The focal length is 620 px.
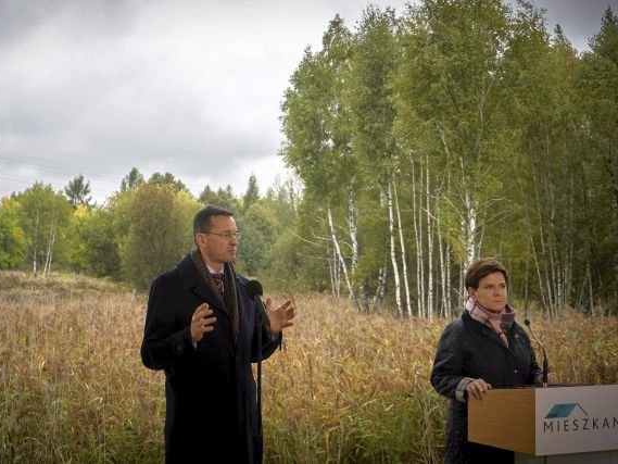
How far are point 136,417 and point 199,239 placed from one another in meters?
2.71

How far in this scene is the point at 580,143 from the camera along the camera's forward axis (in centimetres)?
1656

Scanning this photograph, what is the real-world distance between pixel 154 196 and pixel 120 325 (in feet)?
57.2

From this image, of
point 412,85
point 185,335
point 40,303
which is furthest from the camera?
point 412,85

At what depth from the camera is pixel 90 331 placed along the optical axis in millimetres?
7839

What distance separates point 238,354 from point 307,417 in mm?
2150

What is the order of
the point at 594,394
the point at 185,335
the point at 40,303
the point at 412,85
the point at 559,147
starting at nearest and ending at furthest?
the point at 594,394
the point at 185,335
the point at 40,303
the point at 412,85
the point at 559,147

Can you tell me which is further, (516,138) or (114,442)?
(516,138)

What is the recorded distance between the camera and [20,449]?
15.6ft

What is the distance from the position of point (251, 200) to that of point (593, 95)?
57.5 metres

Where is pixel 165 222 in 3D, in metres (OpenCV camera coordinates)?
(-5.77, -0.39, 25.07)

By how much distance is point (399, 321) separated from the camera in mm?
10689

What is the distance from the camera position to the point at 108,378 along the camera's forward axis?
227 inches

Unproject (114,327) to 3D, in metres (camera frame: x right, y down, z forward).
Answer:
(-2.55, 1.25, 8.18)

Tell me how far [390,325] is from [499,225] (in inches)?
380

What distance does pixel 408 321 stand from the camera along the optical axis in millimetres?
10503

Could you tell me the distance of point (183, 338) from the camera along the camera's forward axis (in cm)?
281

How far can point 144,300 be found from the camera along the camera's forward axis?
14040 millimetres

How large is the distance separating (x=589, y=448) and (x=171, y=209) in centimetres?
2428

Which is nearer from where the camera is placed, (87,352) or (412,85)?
(87,352)

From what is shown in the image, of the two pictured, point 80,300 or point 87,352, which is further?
point 80,300

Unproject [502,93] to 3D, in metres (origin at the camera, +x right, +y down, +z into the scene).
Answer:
(4.33, -3.09, 14.03)

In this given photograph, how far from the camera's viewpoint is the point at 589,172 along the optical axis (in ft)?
51.3
